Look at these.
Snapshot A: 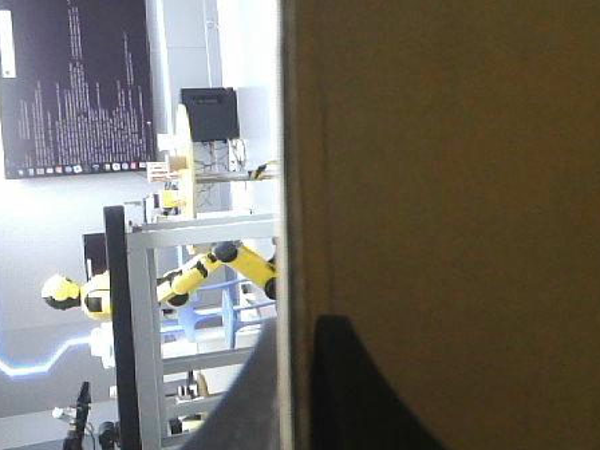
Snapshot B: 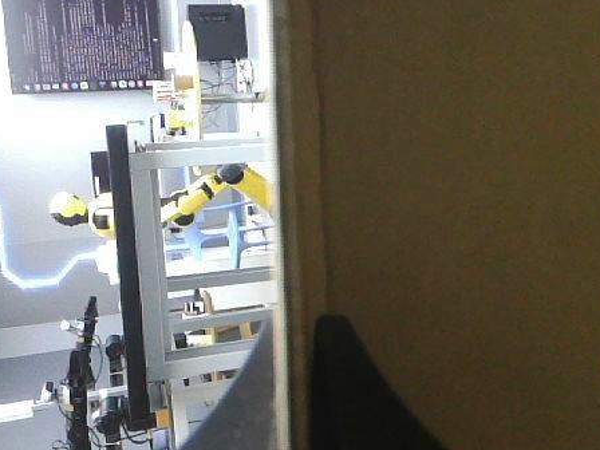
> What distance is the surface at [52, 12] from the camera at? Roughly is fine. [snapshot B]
I'd say 4.9 metres.
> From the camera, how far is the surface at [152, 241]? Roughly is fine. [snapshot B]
1.8 metres.
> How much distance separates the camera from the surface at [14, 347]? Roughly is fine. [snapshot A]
It's roughly 5.0 metres from the lens.
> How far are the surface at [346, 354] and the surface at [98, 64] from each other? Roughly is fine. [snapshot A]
It's about 5.3 metres.
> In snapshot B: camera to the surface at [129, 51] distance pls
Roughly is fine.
Roughly 5.1 metres from the viewpoint.
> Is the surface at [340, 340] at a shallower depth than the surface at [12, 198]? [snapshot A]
yes
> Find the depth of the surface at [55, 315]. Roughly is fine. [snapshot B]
Approximately 5.2 metres.
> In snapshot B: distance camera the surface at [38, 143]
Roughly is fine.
About 5.0 metres from the camera.
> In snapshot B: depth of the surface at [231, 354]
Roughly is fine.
Its depth is about 2.0 metres.
